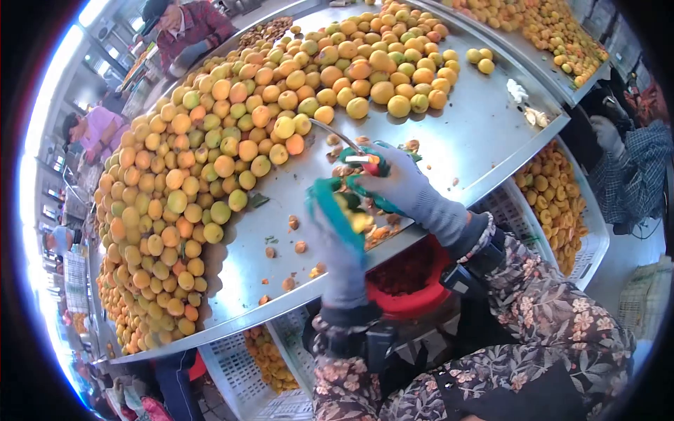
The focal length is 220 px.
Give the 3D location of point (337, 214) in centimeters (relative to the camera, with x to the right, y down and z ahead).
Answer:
(-1.5, 0.7, 23.3)

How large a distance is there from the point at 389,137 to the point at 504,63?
0.417m

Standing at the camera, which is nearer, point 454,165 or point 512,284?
point 512,284

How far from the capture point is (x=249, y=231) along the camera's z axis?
1.293 ft

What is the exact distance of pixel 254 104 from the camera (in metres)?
0.408

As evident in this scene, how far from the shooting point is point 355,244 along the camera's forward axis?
23.5 centimetres

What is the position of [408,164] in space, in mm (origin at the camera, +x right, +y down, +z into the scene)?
(66, -51, 247)

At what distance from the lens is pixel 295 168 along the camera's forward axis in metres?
0.420

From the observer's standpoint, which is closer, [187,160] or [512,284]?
[512,284]

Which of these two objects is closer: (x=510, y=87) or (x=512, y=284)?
(x=512, y=284)

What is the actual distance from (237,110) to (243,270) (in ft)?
1.124

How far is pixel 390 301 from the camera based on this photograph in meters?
0.561

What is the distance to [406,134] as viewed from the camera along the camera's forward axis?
0.408 meters

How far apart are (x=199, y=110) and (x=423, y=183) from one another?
48.4cm

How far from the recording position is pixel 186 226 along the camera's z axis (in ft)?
1.227

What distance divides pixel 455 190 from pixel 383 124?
197 millimetres

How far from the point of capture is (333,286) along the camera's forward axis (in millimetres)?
237

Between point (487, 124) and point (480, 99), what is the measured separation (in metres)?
0.080

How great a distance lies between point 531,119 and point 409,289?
573 mm

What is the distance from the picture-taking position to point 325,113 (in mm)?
414

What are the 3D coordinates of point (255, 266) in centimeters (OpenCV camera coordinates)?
(-18.3, 11.2, 37.3)
